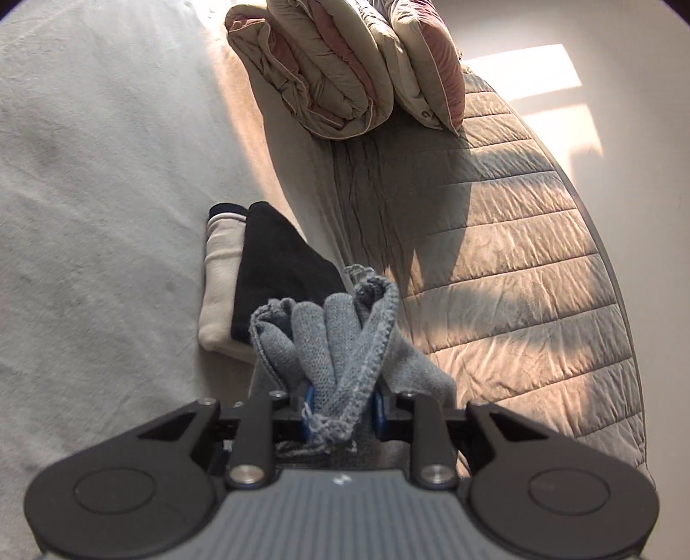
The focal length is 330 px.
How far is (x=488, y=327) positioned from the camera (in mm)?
659

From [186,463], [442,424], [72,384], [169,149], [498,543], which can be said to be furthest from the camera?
[169,149]

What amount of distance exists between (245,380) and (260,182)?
31.5cm

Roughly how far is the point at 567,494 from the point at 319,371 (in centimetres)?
10.2

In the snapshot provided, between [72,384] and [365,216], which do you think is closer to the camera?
[72,384]

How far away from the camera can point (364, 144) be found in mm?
936

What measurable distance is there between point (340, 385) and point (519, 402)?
624 millimetres

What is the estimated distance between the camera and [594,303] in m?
0.625

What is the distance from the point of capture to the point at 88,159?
0.683 ft

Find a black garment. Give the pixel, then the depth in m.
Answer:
(281,275), 0.321 m

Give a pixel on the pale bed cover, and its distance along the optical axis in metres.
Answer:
(85, 214), 0.200 metres

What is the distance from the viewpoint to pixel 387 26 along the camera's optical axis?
0.688 meters

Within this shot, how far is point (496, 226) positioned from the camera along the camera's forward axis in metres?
0.759

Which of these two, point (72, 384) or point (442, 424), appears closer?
point (442, 424)

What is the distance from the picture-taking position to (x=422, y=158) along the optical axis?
0.886 meters

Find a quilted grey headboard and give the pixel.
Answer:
(499, 258)

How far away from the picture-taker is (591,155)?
819mm

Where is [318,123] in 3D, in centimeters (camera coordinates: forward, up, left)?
(79.5, 42.0, 7.0)

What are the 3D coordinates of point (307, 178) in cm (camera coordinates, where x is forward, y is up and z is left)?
(68.7, 22.3, 8.2)

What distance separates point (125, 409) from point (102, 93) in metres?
0.312

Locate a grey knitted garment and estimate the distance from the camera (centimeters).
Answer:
(342,340), 13.9 centimeters
